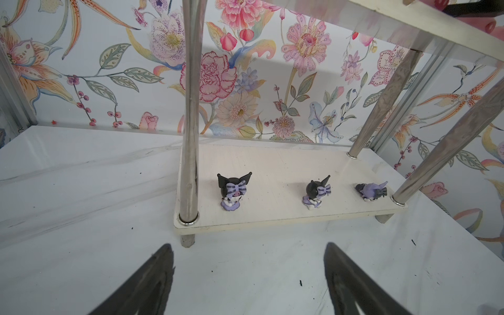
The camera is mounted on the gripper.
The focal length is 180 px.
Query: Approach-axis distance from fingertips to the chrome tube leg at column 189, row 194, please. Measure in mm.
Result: 119
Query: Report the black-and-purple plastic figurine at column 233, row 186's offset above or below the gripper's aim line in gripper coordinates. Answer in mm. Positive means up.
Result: -66
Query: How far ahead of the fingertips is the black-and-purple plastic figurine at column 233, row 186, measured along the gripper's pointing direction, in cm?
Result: 14.6
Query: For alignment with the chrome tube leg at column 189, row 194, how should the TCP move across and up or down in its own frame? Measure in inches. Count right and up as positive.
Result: (-2.9, -2.2)
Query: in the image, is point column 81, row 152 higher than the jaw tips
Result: yes
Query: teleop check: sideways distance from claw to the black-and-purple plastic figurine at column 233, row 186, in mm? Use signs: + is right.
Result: -20
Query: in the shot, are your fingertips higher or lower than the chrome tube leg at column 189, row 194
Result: lower
